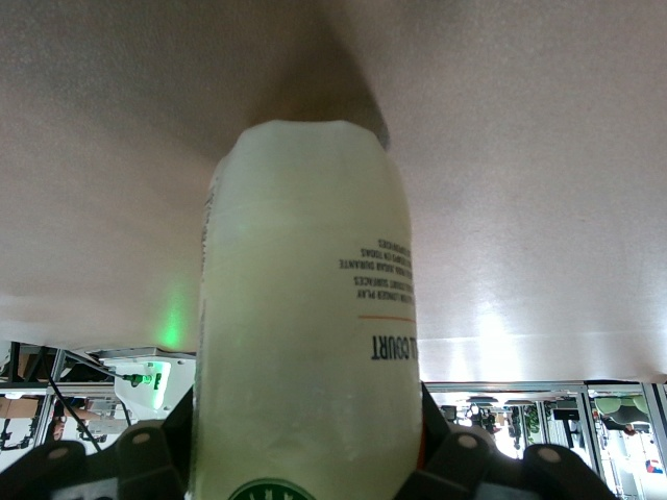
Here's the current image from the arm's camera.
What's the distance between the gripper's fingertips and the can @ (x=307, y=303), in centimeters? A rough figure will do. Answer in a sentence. The gap between the jaw tips and the can @ (x=307, y=303) is about 8 cm.
